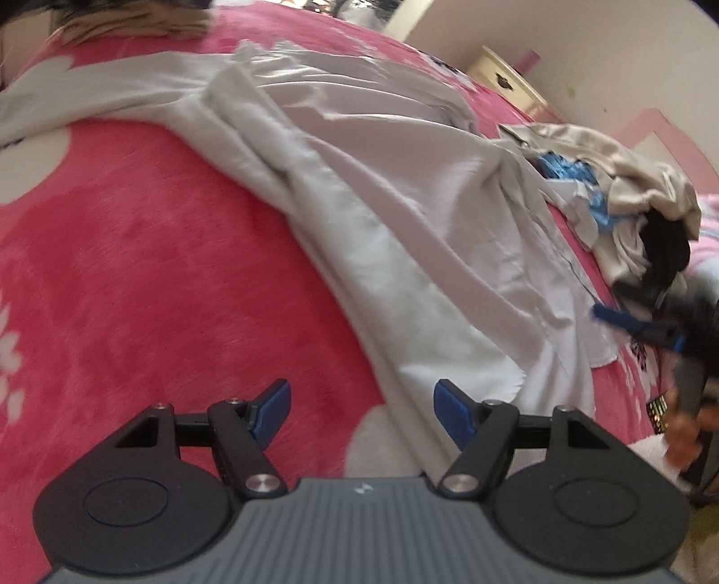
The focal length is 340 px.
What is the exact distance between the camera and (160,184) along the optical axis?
19.2 cm

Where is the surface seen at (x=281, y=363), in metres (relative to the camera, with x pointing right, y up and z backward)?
(-0.046, -0.033, -0.186)

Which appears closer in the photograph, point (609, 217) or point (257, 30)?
point (257, 30)

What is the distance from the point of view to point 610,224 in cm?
54.6

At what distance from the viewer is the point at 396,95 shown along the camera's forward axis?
420 mm

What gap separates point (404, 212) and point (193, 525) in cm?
28.3

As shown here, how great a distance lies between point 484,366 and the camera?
23.9cm

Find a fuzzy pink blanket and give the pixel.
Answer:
(148,269)

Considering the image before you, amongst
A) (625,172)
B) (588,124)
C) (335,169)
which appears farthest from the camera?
(588,124)

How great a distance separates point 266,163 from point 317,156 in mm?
45

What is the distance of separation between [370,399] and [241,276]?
11.0cm

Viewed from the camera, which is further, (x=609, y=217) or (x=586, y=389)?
(x=609, y=217)

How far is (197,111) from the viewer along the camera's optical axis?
0.21m

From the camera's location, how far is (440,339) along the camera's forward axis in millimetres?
234

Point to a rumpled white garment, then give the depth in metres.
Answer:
(395, 192), 0.291 metres

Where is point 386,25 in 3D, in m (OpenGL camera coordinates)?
(0.143, 1.648, -1.450)

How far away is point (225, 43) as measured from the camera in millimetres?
317

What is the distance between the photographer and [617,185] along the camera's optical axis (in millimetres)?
525

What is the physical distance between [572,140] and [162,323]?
2.950 ft
